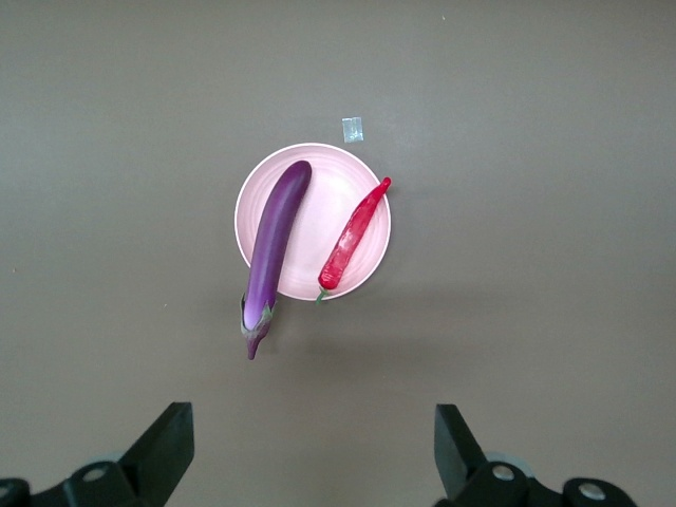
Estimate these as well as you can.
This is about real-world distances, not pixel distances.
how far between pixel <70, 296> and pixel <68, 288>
about 11 mm
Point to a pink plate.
<323, 202>
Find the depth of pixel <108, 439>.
about 592 mm
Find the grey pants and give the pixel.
I'd need a view that shows the grey pants, and this one doesn't.
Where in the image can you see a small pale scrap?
<353, 129>
